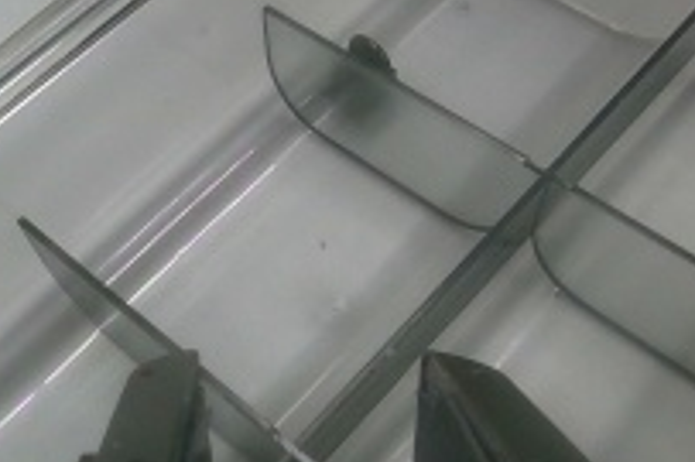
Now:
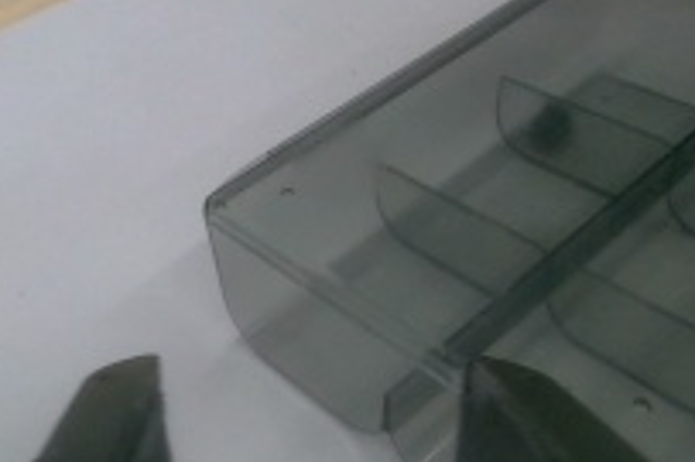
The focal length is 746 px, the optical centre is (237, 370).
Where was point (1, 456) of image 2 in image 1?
out of view
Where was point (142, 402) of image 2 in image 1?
on the gripper
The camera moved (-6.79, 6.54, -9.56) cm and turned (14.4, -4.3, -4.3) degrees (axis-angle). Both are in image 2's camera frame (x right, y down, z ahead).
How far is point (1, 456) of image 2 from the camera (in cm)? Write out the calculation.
Same point in image 1: out of view, so can't triangulate
Estimated depth ≈ 20.0 cm
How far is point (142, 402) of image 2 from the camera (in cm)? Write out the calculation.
Same point in image 1: it moves with the camera, so can't triangulate
Estimated depth ≈ 9.4 cm
